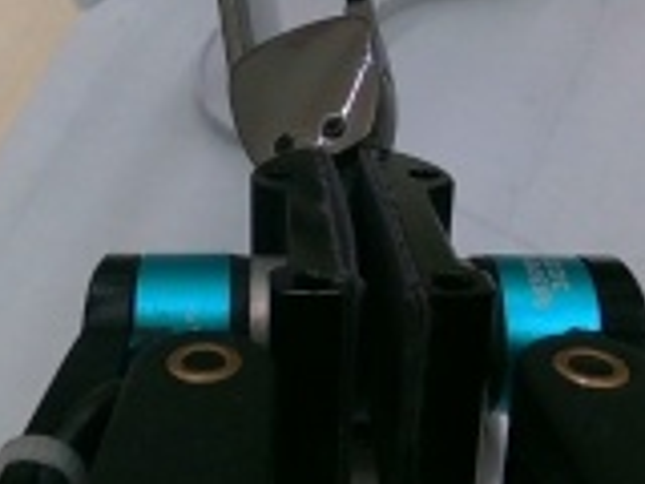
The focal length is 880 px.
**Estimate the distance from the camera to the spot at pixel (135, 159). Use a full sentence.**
The spot at pixel (135, 159) appears at a camera distance of 0.355 metres.

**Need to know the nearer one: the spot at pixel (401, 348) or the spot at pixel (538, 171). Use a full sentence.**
In the comparison between the spot at pixel (401, 348) and the spot at pixel (538, 171), the closer to the camera is the spot at pixel (401, 348).

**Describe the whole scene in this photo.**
A black gripper with bright blue bands and brass-coloured rings fills the lower part of the view, its two jaws close together. Just beyond the jaws is a shiny grey metal object with small dark holes. Behind them is a plain pale grey surface, with a tan area in the upper left corner.

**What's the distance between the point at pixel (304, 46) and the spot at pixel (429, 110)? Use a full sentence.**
The 3D distance between the point at pixel (304, 46) and the spot at pixel (429, 110) comes to 0.203 metres.

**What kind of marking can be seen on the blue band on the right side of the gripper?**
Small, pale, blurry lettering

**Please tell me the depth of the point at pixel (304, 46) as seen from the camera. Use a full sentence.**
The point at pixel (304, 46) appears at a camera distance of 0.160 metres.

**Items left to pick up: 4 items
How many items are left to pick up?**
There are 4 items left to pick up.

